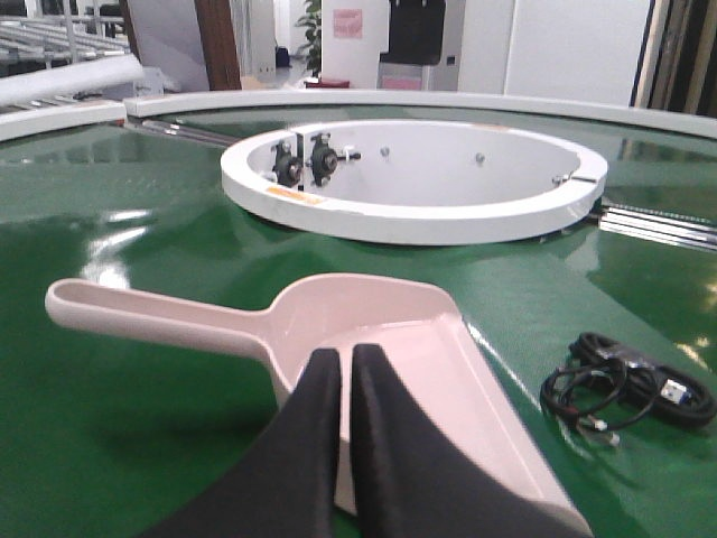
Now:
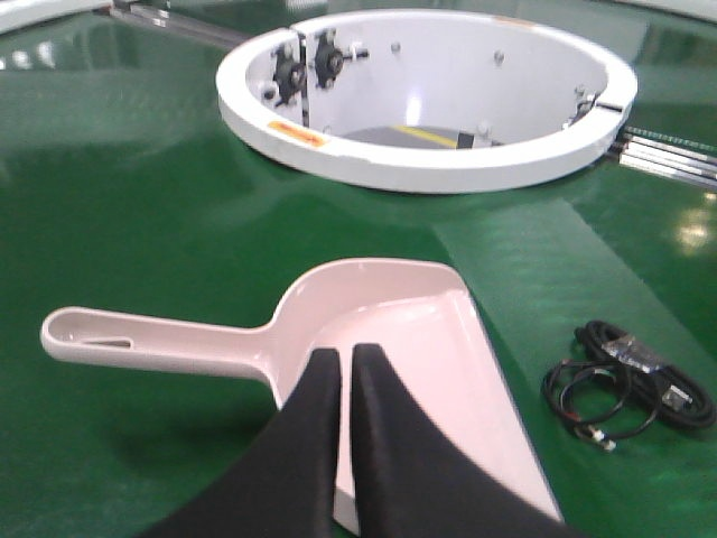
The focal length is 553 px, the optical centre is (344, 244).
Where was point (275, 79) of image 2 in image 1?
[274, 170]
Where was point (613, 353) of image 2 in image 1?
[607, 356]
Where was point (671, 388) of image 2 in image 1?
[668, 382]
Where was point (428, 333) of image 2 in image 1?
[424, 349]
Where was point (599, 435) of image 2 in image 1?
[601, 424]
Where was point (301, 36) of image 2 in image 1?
[299, 135]
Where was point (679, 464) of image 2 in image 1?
[688, 457]
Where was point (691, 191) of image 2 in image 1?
[669, 246]
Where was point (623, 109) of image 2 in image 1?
[596, 180]
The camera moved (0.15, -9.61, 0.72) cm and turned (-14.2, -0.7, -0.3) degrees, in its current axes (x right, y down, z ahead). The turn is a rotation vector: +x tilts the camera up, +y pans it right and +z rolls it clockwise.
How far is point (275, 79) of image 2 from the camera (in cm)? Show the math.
Same point in image 1: (274, 170)
Lens distortion: small
With the camera's turn undone = (274, 170) rotated by (14.2, 0.7, 0.3) degrees = (277, 22)
Disparity in y = 22 - 79 = -57 px
Pixels from centre = 22 - 244 = -222 px
Depth = (focal length * move down - pixels from centre * move ahead) / disparity = (553 * (-9.61) - (-222) * 0.72) / (-57) = (-5314.33 - (-159.84)) / (-57) = -5154.49 / (-57) = 90.4 cm
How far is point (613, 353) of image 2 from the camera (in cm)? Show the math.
Same point in image 1: (607, 356)
Lens distortion: small
With the camera's turn undone = (607, 356) rotated by (14.2, 0.7, 0.3) degrees = (610, 219)
Disparity in y = 219 - 353 = -134 px
Pixels from centre = 219 - 244 = -25 px
Depth = (focal length * move down - pixels from centre * move ahead) / disparity = (553 * (-9.61) - (-25) * 0.72) / (-134) = (-5314.33 - (-18)) / (-134) = -5296.33 / (-134) = 39.5 cm
